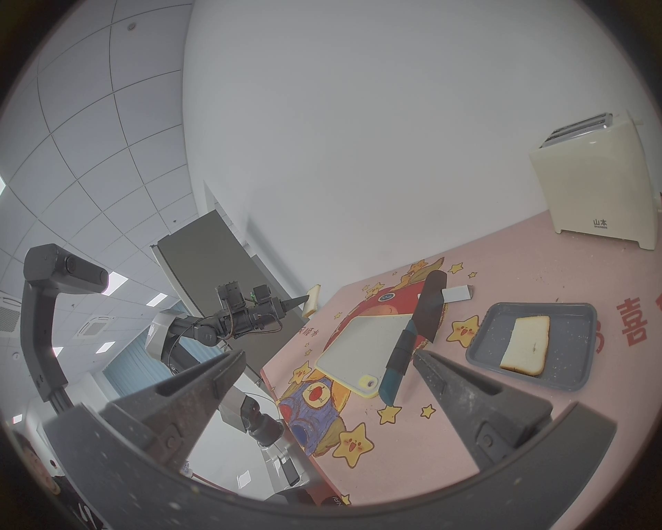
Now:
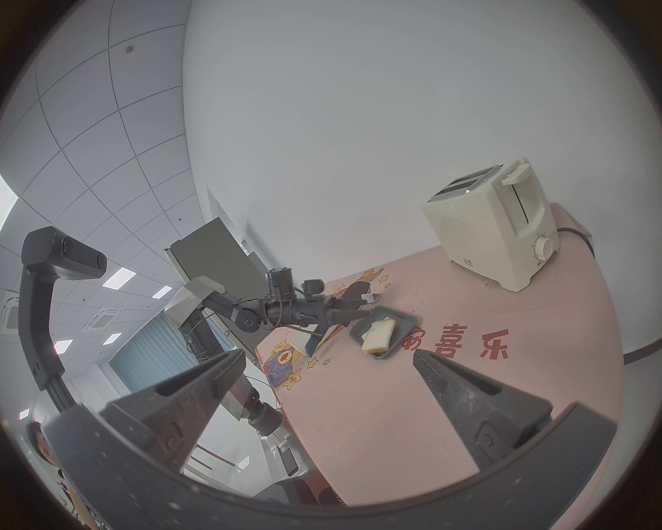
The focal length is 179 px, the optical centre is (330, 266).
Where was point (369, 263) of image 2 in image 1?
[419, 253]
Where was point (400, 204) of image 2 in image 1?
[476, 165]
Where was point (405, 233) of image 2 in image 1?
[479, 206]
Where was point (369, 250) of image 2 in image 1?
[422, 234]
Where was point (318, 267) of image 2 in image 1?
[341, 264]
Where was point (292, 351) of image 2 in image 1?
[328, 385]
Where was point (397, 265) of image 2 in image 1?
[467, 250]
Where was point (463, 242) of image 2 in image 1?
out of view
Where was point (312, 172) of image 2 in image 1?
[345, 133]
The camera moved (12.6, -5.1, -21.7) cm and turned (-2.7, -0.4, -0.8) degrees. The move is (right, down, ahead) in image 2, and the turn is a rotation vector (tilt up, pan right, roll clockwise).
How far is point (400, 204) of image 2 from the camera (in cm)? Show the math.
In image 1: (476, 165)
Lens distortion: too large to triangulate
Depth ≈ 50.8 cm
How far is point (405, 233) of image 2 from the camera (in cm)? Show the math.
In image 1: (479, 206)
Lens distortion: too large to triangulate
Depth ≈ 55.7 cm
